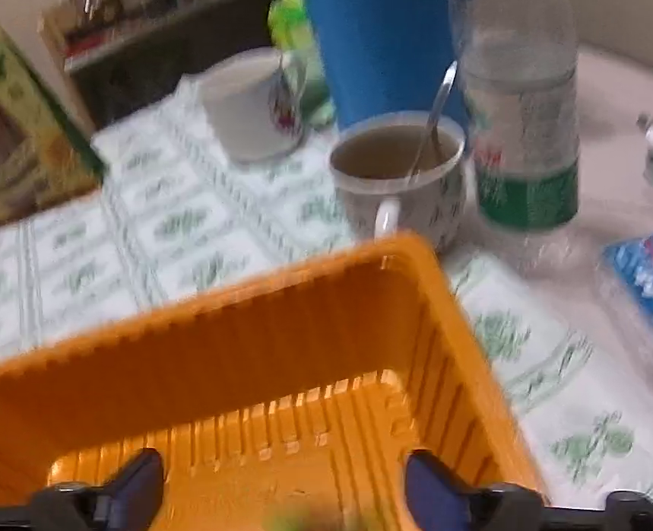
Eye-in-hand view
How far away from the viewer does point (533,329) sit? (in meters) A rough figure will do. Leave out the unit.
0.29

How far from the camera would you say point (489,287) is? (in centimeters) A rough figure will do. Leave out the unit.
32

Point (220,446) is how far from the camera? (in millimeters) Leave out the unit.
287

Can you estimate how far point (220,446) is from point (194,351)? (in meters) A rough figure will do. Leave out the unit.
0.05

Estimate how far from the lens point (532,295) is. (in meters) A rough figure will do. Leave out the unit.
0.31

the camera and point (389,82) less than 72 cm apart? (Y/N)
Y

